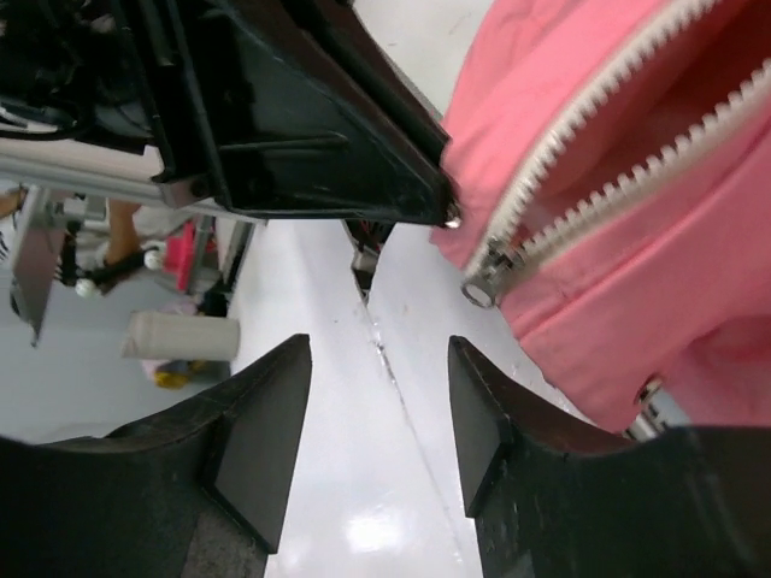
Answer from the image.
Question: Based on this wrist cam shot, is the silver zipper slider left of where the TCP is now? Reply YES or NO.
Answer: NO

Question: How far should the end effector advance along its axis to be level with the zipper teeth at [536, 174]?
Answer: ~0.011 meters

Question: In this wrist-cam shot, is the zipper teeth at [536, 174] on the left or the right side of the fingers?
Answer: right

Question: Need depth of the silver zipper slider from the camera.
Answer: ~0.134 meters

